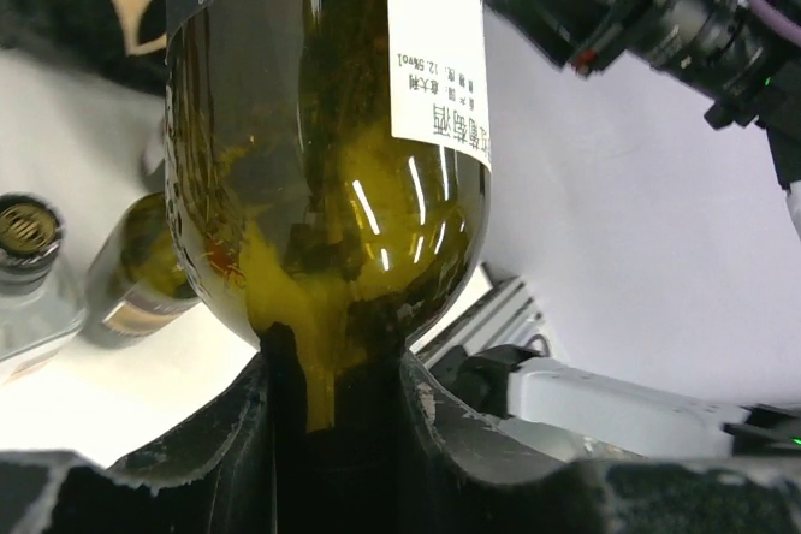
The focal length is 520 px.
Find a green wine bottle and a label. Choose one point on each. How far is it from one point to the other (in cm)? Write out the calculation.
Green wine bottle: pixel (326, 167), depth ~ 8.8 cm
Label: pixel (435, 27), depth ~ 9.3 cm
Gap across the image ~ 3.3 cm
Depth gap = 9.3 - 8.8 = 0.5 cm
Straight-line distance = sqrt(gap across the image**2 + depth gap**2) = sqrt(3.3**2 + 0.5**2) = 3.3 cm
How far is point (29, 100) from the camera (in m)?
0.478
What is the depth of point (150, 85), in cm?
51.3
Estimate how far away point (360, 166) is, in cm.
8.8
